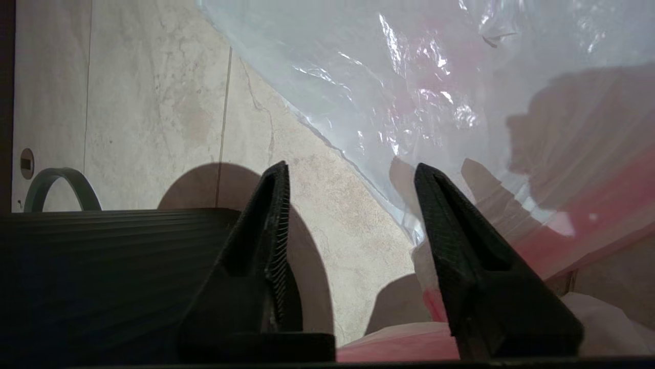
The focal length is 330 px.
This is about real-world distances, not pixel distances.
I want to know how far the spot at <580, 105> is from the spot at <123, 303>.
0.273 metres
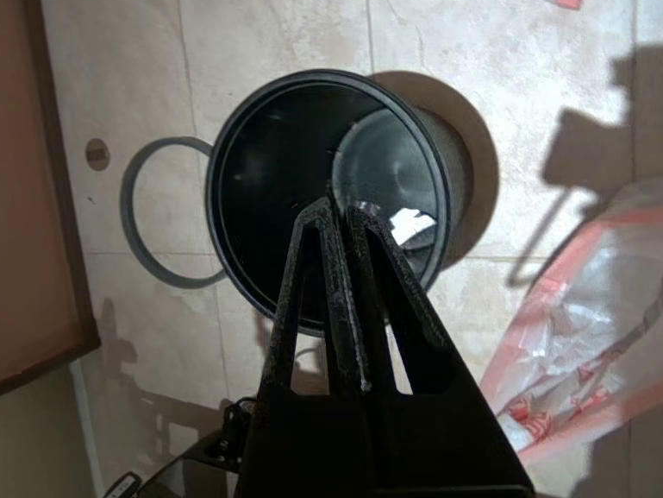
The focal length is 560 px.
I want to know how far the spot at <108, 32> is from the spot at <178, 282>.
0.448 metres
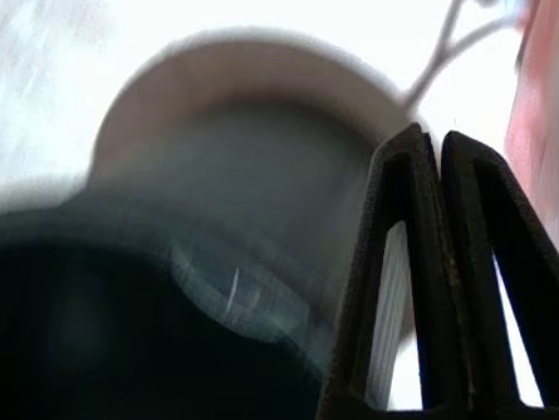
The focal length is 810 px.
I want to know how far the spot at <205, 74> is from the spot at <313, 274>.
0.280 metres
